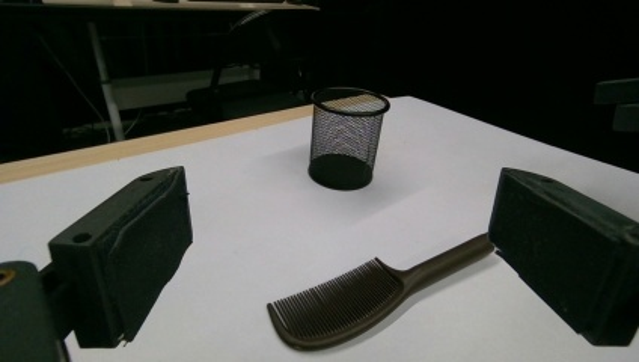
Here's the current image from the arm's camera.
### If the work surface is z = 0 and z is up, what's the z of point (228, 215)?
It's 0.0 cm up.

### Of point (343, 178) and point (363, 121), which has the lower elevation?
Point (343, 178) is lower.

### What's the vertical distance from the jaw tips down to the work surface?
The tips are 15.5 cm up.

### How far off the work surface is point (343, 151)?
It's 5.1 cm up.

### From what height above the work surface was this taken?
It's 21.5 cm up.

